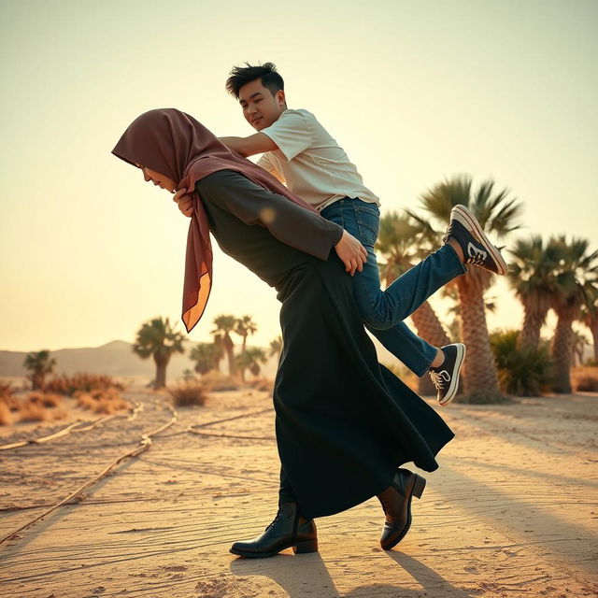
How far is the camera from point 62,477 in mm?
4832

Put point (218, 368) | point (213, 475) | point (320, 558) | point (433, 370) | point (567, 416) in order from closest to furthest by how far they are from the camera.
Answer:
point (320, 558), point (433, 370), point (213, 475), point (567, 416), point (218, 368)

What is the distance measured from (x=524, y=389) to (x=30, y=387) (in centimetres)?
3087

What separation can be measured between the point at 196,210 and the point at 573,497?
2693 millimetres

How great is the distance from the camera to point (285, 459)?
2480mm

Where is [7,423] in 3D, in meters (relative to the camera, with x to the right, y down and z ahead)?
(-6.29, 2.69, 11.81)

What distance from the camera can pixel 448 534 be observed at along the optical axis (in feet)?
8.45

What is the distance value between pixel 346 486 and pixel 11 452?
5.74m

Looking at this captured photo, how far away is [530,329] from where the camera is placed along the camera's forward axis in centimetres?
2306

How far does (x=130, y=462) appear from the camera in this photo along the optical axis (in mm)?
5691

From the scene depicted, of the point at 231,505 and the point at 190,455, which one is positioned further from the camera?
the point at 190,455

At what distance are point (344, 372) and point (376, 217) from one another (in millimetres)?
875

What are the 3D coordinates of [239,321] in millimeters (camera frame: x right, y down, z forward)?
(-6070, 2342, 56094)

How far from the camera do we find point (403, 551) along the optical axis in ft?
7.77

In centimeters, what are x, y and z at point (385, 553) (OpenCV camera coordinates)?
(37, 109, 236)

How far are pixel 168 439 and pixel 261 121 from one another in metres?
6.18

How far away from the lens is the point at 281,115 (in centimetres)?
282

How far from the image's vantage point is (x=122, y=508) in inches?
136

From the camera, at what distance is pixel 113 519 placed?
3.16 m

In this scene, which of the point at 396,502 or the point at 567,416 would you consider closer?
the point at 396,502

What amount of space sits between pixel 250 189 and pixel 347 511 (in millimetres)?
1953

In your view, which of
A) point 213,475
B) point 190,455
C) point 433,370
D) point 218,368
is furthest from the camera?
point 218,368

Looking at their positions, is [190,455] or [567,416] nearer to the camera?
[190,455]
